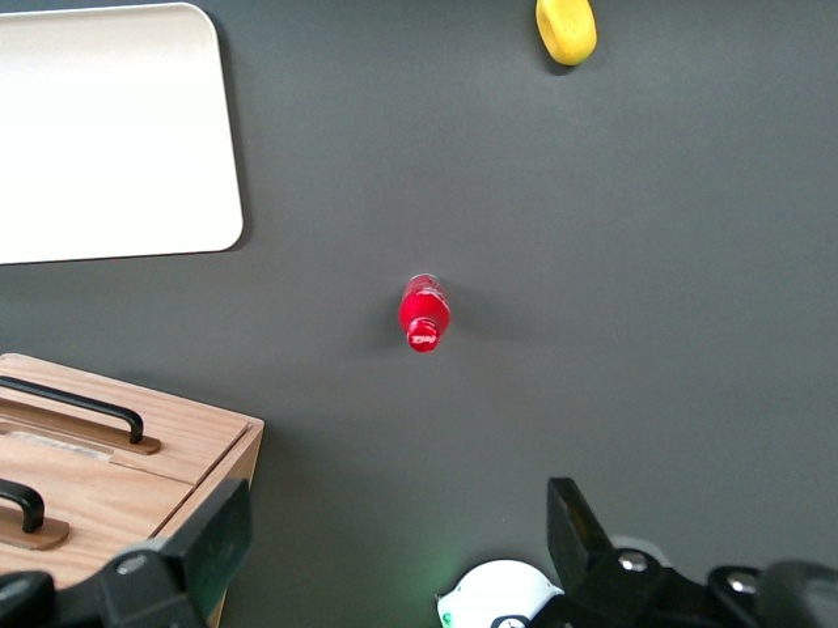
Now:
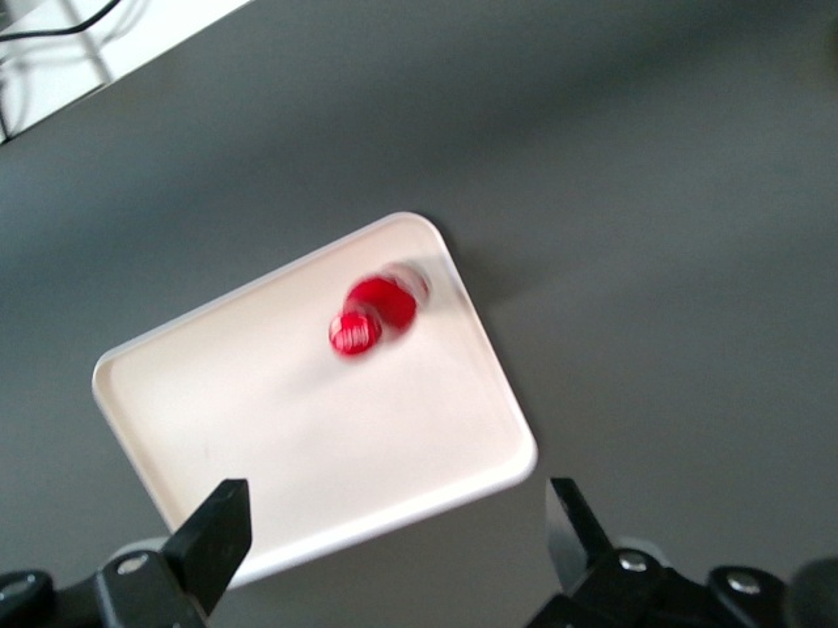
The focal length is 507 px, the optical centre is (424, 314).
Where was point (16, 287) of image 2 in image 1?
out of view
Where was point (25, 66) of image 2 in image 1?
out of view
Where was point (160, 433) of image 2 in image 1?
out of view
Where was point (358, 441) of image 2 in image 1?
[108, 197]
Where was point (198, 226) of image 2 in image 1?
out of view
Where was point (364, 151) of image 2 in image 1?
out of view
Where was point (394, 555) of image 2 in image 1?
[114, 305]
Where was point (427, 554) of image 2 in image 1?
[141, 312]
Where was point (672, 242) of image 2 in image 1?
[397, 123]
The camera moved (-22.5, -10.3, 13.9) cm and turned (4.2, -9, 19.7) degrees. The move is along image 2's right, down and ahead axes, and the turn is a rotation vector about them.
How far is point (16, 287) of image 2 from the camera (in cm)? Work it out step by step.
Same point in image 1: out of view, so can't triangulate
Estimated depth ≈ 49.8 cm
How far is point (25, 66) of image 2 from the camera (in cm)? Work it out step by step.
Same point in image 1: out of view, so can't triangulate
Estimated depth ≈ 47.0 cm
